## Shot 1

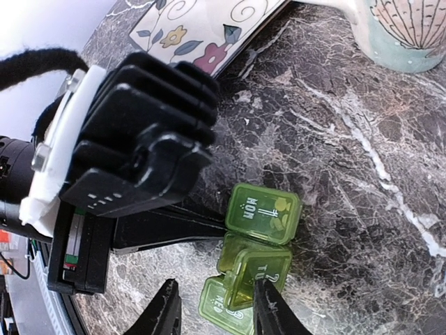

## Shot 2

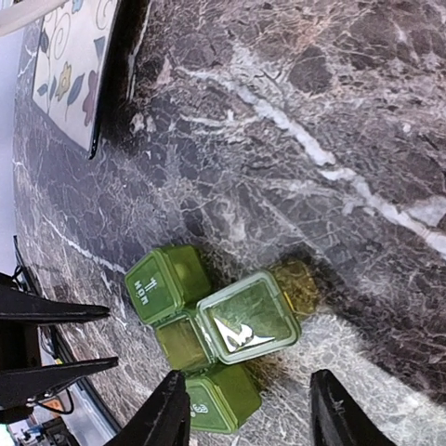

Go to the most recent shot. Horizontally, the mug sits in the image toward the left.
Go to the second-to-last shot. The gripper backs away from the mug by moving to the left.
